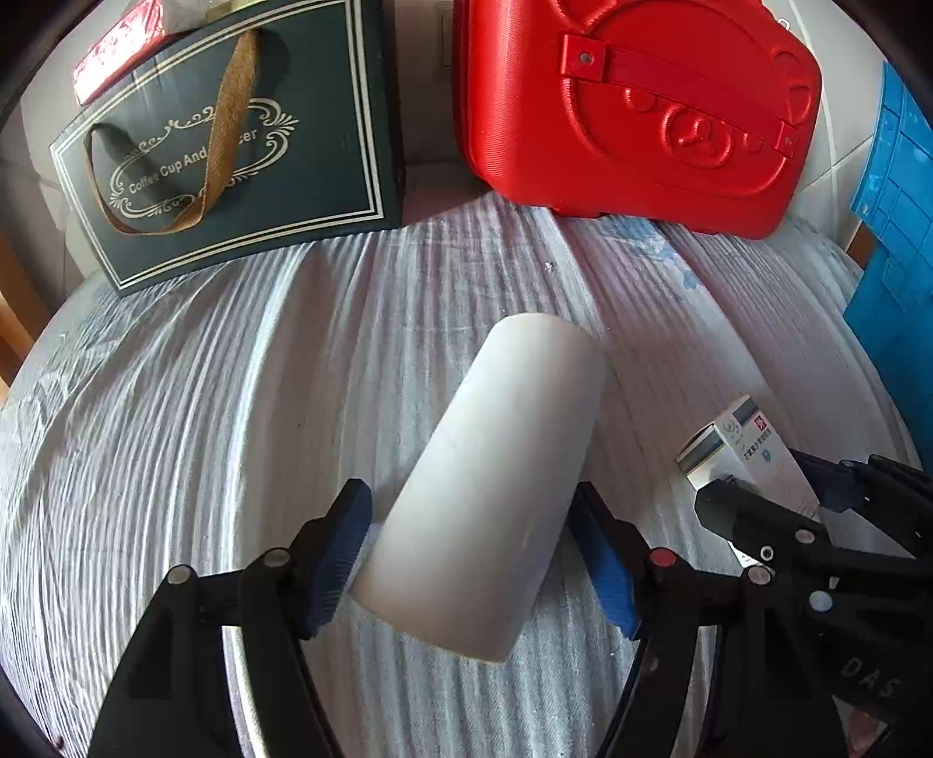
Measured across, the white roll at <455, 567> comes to 4.2 cm.
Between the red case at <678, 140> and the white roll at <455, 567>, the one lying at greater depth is the red case.
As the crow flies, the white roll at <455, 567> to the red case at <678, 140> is 25.9 cm.
